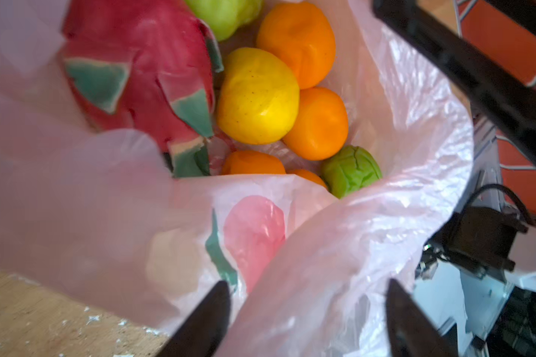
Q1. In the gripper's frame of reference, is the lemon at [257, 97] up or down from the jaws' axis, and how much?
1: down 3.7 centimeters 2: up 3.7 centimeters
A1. 2

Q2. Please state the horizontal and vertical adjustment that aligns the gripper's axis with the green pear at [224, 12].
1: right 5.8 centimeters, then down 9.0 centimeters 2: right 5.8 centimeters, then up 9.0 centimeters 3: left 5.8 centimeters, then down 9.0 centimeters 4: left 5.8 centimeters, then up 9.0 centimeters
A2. 4

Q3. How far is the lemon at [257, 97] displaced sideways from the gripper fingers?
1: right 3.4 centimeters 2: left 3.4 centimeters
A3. 2

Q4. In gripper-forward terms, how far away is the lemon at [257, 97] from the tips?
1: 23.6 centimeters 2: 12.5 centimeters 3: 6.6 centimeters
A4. 2

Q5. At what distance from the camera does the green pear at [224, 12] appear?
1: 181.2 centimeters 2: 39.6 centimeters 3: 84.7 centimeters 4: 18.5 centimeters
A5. 4

